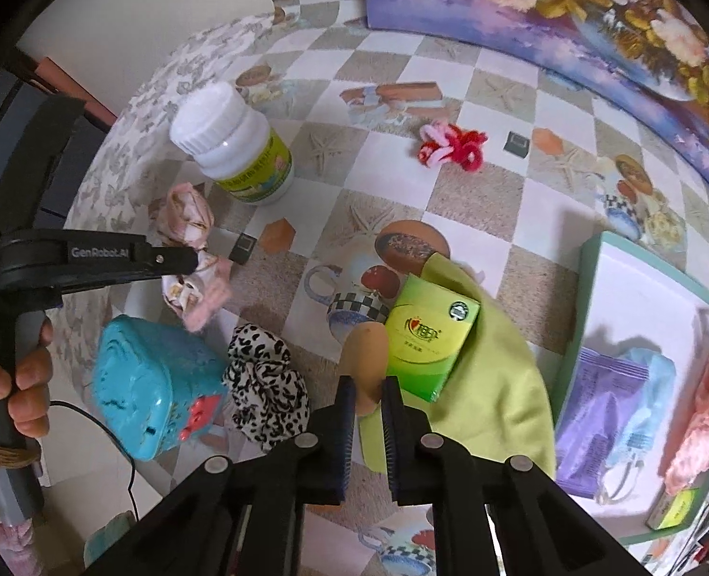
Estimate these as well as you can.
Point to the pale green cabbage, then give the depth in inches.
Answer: I can't spot any pale green cabbage.
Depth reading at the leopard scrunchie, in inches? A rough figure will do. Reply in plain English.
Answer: Depth: 7 inches.
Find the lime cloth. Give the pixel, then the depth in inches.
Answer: (496, 400), 6 inches
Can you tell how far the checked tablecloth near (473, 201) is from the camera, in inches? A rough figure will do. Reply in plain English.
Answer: Close to 8 inches.
